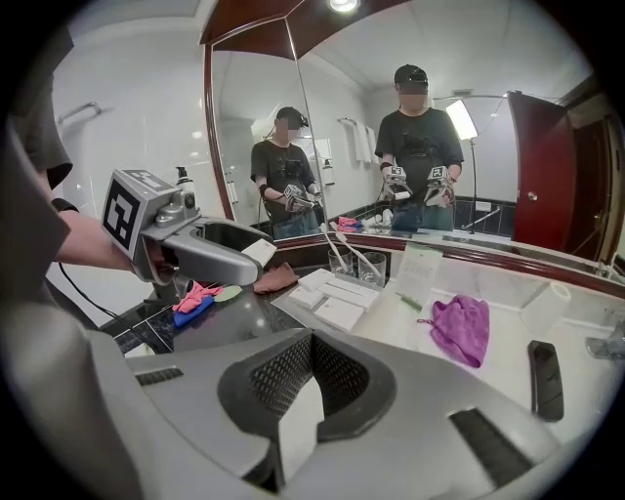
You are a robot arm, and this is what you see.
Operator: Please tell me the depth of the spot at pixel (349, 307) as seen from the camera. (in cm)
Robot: 29.8 centimetres
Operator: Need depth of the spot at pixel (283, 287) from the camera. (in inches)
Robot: 19.3 inches
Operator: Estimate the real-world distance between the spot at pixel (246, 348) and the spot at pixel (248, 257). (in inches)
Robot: 3.1 inches
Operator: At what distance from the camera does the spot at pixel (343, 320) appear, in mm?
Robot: 266 millimetres
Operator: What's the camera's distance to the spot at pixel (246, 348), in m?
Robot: 0.067 metres
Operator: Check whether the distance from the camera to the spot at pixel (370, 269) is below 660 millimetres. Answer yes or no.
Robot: yes
